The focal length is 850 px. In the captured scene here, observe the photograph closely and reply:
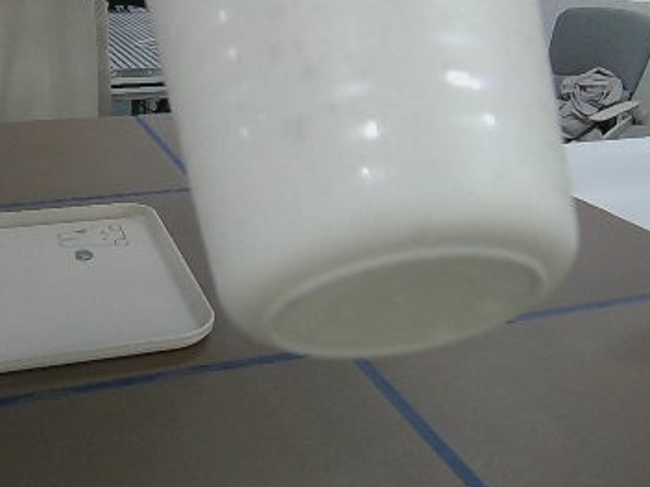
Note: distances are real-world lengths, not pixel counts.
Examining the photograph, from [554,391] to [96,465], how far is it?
0.30 meters

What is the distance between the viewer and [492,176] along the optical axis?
15.0 cm

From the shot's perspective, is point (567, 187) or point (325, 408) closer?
point (567, 187)

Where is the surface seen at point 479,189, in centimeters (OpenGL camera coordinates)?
(2.7, 1.0, -14.9)

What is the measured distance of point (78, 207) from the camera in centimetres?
86.3

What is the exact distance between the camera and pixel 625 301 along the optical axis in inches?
28.89

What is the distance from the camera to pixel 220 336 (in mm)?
645

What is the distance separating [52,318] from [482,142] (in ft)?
1.84

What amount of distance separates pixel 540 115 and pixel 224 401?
43.1 centimetres

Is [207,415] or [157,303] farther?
[157,303]

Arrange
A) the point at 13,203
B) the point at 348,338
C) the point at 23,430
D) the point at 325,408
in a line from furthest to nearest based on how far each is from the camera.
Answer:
the point at 13,203, the point at 325,408, the point at 23,430, the point at 348,338

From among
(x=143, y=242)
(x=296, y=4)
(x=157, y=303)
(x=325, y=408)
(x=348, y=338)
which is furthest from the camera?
(x=143, y=242)

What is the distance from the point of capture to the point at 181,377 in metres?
0.59

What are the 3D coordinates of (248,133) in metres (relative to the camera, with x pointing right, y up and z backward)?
(-0.014, 0.020, -0.156)

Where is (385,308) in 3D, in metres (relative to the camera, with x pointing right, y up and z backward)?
(0.012, -0.013, -0.172)

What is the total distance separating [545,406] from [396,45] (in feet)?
1.53

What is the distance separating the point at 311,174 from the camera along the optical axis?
15.0cm

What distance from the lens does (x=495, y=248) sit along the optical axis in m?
0.15

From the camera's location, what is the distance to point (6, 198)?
922 millimetres

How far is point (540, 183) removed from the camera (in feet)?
0.51

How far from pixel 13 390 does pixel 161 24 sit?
0.44 meters

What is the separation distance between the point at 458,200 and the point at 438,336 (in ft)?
0.19

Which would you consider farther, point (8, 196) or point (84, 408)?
point (8, 196)
